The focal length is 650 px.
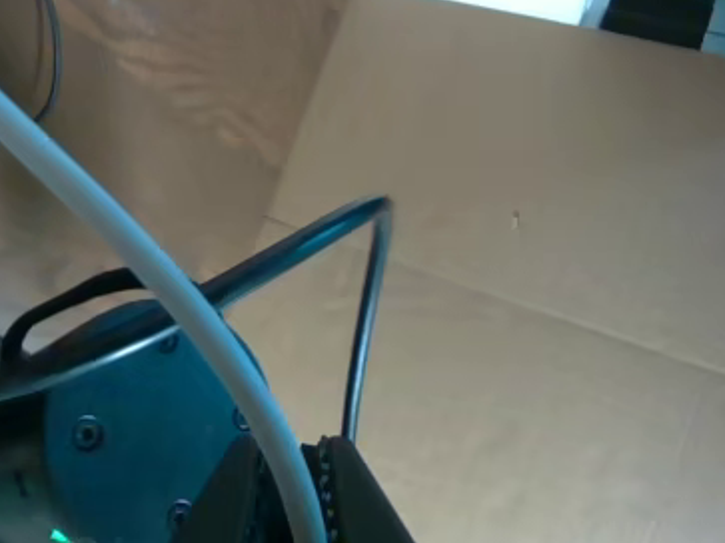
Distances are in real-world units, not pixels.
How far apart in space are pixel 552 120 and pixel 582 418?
0.416 meters

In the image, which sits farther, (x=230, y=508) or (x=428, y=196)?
(x=428, y=196)

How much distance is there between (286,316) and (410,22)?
49.5 centimetres

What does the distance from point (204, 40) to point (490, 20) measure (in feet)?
1.613

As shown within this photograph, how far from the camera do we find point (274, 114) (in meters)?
0.921

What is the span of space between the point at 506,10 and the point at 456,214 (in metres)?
0.316

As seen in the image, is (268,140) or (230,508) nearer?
(230,508)

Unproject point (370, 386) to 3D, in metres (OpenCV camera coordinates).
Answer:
(0.009, 0.170, 0.982)

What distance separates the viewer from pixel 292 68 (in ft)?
3.036

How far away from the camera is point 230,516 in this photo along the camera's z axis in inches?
2.70

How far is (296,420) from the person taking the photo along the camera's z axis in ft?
3.264

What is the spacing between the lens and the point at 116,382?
13.1 cm

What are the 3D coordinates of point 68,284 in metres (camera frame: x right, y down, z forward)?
(-0.281, 0.013, 0.594)

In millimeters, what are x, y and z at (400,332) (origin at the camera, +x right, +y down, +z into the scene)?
(53, 89, 977)

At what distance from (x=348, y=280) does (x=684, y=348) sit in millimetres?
459

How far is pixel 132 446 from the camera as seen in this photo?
129 mm

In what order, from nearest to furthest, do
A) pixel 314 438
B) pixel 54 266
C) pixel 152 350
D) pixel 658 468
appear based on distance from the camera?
pixel 152 350
pixel 54 266
pixel 658 468
pixel 314 438

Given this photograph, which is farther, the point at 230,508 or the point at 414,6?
the point at 414,6

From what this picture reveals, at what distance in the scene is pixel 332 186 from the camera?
3.314 feet

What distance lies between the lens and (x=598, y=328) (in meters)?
0.924

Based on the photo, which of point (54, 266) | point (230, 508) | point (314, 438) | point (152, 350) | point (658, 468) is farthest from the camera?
point (314, 438)

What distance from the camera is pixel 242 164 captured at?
876 mm

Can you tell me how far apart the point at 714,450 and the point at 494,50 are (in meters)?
0.617
